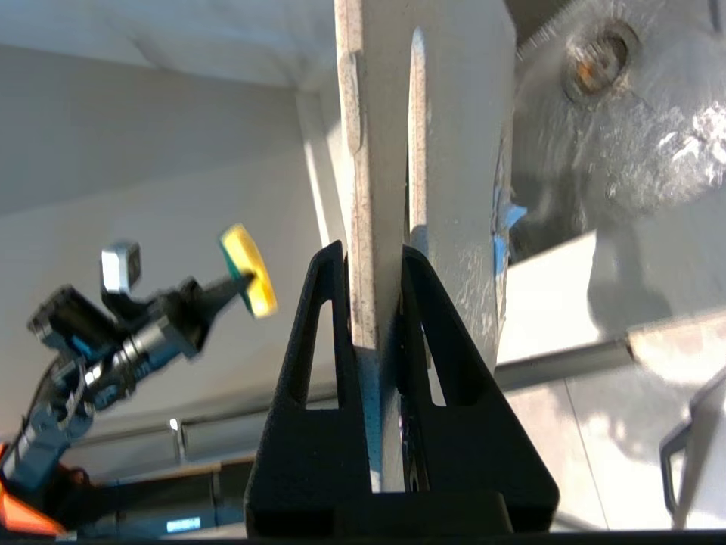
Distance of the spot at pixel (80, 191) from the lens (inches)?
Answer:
Roughly 28.1 inches.
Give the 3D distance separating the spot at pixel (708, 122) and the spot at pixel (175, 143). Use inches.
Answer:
approx 30.0 inches
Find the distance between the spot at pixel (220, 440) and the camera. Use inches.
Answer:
Approximately 29.1 inches.
